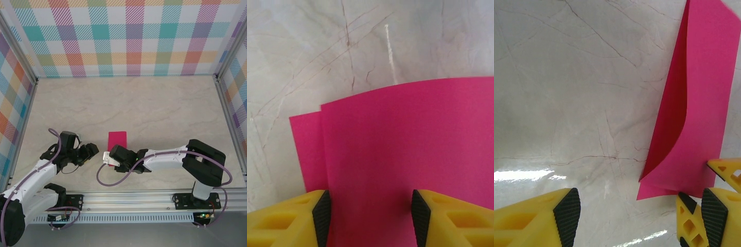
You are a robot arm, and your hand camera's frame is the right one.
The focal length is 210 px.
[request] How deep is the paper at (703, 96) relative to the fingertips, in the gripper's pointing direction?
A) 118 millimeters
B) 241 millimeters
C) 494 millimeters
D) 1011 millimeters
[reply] A
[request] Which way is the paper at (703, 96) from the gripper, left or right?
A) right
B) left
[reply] A
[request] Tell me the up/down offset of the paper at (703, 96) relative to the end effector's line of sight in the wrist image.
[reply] 5 millimeters up.
